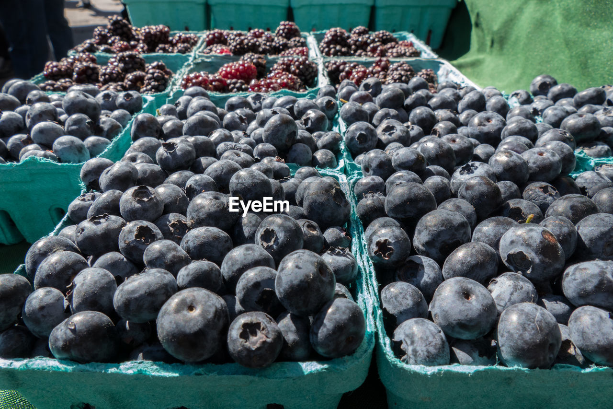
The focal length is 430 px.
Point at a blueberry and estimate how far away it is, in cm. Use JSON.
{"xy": [192, 324], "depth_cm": 11.6}
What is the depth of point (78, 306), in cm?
12.5
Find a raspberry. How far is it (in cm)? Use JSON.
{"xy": [238, 71], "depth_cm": 28.2}
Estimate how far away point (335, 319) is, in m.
0.12
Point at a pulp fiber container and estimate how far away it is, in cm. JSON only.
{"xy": [225, 59], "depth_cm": 31.0}
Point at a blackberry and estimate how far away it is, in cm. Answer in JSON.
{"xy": [298, 68], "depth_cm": 28.7}
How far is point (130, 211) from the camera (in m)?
0.14
